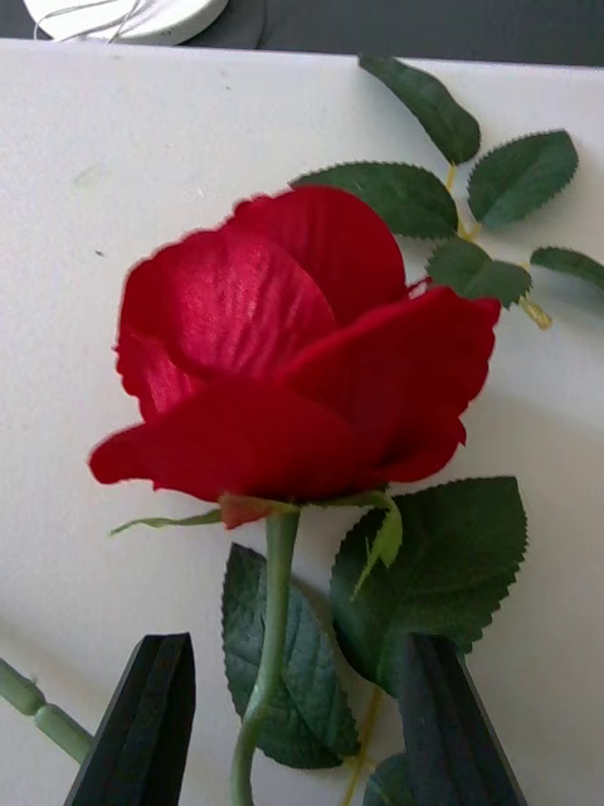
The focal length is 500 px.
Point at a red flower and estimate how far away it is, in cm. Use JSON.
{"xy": [295, 351], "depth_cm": 8.8}
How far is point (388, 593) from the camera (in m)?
0.119
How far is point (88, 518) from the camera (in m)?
0.143
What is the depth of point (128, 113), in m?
0.192
